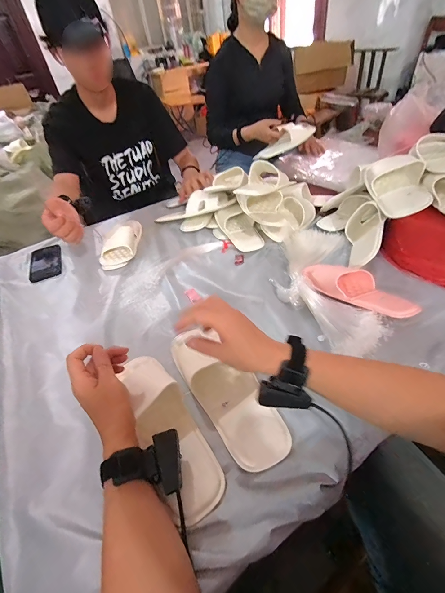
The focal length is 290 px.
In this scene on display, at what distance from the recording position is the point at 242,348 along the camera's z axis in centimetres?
35.8

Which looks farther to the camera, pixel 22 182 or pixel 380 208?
pixel 22 182

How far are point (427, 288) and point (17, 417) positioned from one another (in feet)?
2.624

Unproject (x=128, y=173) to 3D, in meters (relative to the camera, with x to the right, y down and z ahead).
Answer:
(-0.379, -0.495, 1.160)

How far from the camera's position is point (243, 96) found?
1.378m

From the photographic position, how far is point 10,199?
4.908ft

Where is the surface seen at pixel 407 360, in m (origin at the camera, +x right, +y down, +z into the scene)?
(0.309, 0.107, 0.480)

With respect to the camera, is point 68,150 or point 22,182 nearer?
point 68,150

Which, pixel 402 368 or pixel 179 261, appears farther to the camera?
pixel 179 261

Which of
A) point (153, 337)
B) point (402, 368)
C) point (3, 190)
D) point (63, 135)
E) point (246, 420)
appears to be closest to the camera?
point (402, 368)

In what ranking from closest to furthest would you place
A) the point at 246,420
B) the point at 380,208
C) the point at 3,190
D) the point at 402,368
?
the point at 402,368 → the point at 246,420 → the point at 380,208 → the point at 3,190

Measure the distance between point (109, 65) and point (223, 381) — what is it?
44.04 inches

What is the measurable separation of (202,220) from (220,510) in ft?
2.338

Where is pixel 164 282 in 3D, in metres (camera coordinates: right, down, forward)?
(-0.138, -0.034, 0.690)

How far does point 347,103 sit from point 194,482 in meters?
2.806

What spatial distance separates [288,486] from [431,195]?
602mm

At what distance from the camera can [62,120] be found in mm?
1013

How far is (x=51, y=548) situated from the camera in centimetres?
34.2

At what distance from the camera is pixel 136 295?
67.2 cm

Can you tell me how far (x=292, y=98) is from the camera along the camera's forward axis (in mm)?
1380

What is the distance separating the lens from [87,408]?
1.208 feet

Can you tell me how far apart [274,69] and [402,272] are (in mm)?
1170

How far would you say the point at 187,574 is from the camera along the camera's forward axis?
30.0 cm
